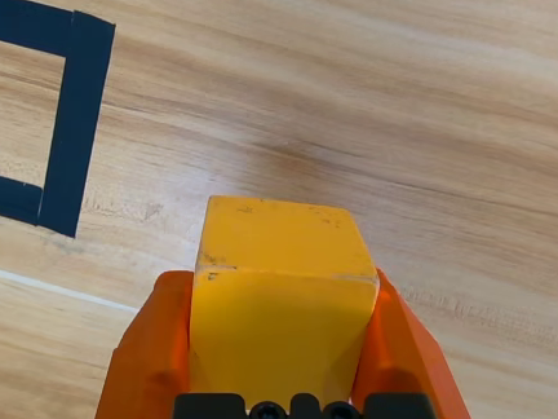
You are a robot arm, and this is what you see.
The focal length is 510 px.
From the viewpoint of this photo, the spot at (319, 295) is 119 mm away.
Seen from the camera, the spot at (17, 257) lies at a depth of 248 mm.
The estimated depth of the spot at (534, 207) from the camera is 242 mm.
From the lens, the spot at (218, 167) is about 239 mm away.
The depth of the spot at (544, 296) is 249 mm.
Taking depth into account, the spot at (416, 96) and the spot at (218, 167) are 94 mm apart.
